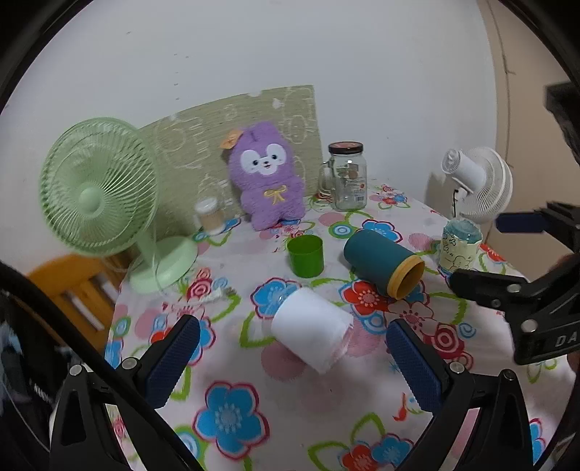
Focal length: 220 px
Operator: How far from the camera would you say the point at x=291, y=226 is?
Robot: 17.8 in
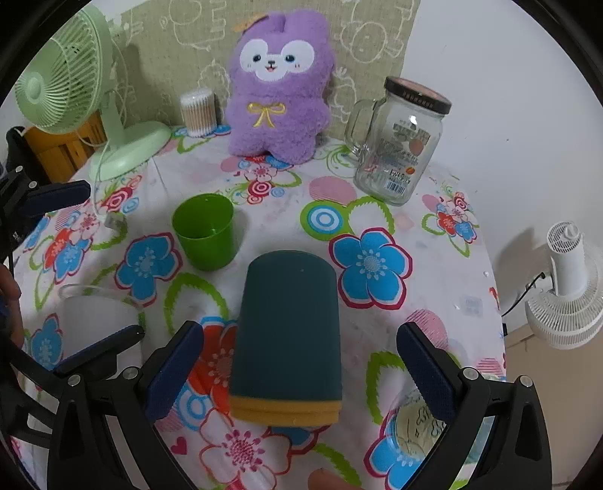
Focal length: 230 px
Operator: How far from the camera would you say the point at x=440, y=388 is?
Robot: 2.5 in
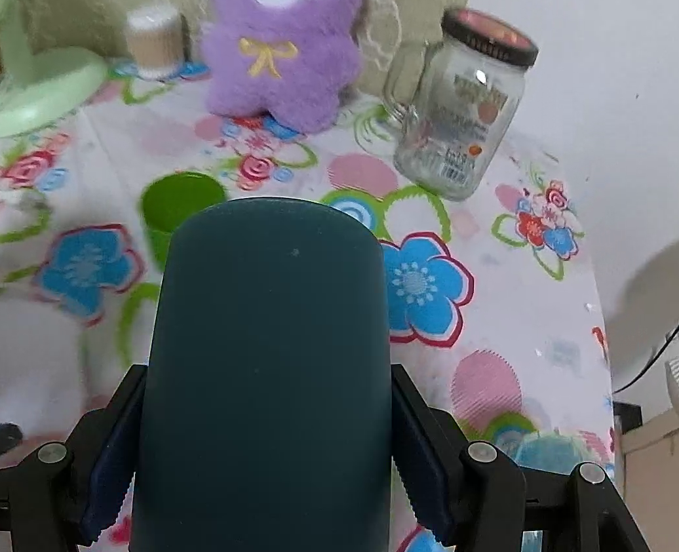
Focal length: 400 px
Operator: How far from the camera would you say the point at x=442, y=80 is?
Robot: 9.9 in
